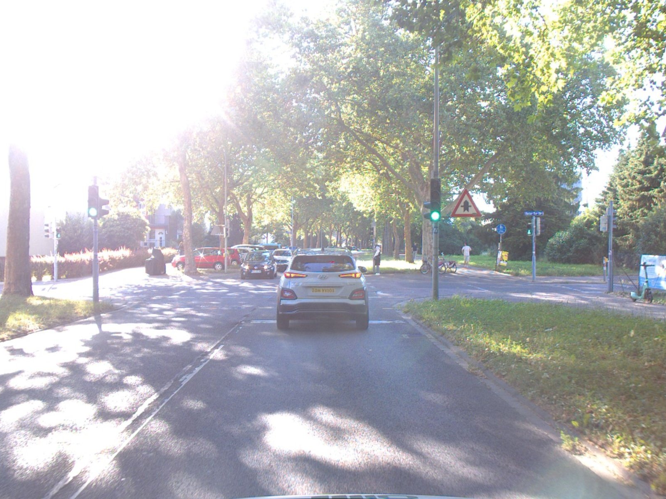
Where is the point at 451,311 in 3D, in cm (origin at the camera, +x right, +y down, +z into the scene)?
(256, 127, 1449)

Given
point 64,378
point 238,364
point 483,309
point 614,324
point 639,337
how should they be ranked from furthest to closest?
point 483,309 → point 614,324 → point 639,337 → point 238,364 → point 64,378

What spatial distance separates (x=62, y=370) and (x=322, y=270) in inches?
205

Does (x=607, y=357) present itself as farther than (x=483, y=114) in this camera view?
No

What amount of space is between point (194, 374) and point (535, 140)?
3284cm

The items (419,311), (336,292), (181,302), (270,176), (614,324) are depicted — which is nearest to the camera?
(614,324)

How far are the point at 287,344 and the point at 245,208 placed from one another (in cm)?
5861

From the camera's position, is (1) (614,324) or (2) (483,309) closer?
(1) (614,324)

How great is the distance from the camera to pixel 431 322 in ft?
44.2

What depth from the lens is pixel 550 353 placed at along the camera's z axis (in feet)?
28.7

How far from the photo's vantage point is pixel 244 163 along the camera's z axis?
48334 millimetres

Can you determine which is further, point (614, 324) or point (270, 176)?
point (270, 176)

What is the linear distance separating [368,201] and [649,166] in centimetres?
2474

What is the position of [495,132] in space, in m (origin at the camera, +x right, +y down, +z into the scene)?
(8.07, -5.59, 33.49)

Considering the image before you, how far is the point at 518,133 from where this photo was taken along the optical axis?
34222 millimetres

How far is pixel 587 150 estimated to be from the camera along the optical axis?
3697 cm

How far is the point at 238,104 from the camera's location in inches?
1518

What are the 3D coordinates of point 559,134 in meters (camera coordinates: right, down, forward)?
(12.40, -5.99, 36.89)

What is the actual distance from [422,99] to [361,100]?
367 centimetres

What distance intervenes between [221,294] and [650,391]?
18396 mm

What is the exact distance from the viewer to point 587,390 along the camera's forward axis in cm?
676

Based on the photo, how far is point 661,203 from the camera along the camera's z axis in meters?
39.7

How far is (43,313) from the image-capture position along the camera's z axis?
49.0 feet
